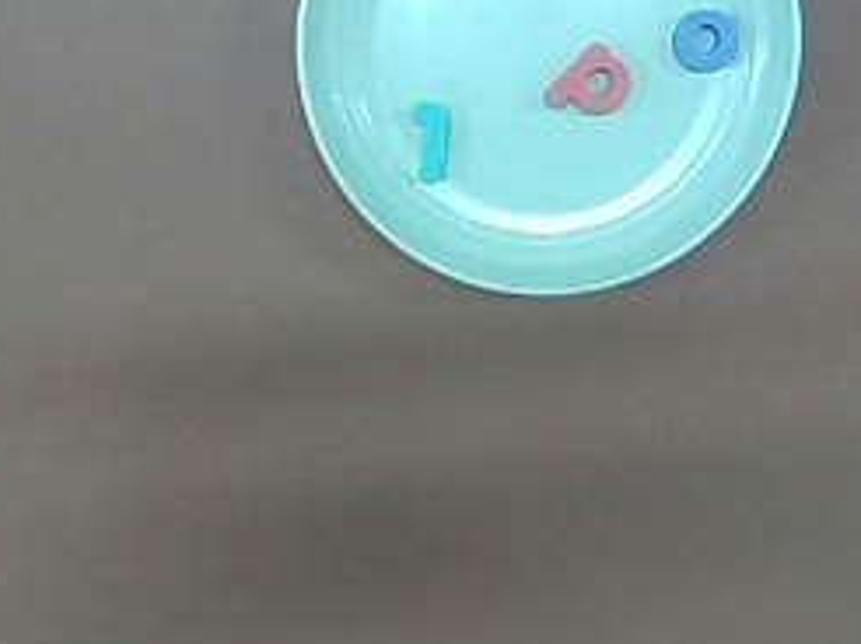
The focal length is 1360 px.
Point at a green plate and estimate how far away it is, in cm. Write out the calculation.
Pixel: (551, 22)
Edge pixels: (299, 42), (799, 42)
Span in pixels = 799 - 299 = 500 px
Real span ~ 19.6 cm
Depth = focal length * real span / span in pixels = 1360 * 19.6 / 500 = 53.3 cm
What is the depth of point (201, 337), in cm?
58.1
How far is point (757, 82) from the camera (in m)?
0.540
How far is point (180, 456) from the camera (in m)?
0.591
